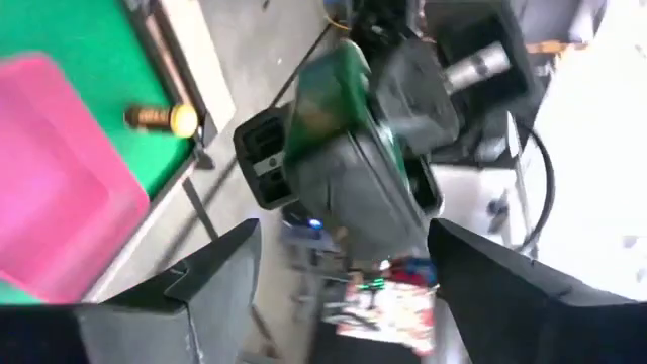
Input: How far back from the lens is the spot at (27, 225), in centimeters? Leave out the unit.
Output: 42.0
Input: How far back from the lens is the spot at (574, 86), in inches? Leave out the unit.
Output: 137.2
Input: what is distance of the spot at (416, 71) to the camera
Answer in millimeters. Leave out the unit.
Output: 178
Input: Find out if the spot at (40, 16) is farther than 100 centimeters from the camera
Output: no
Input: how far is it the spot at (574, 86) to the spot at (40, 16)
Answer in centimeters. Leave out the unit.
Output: 440.8
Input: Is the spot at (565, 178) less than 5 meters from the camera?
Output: yes
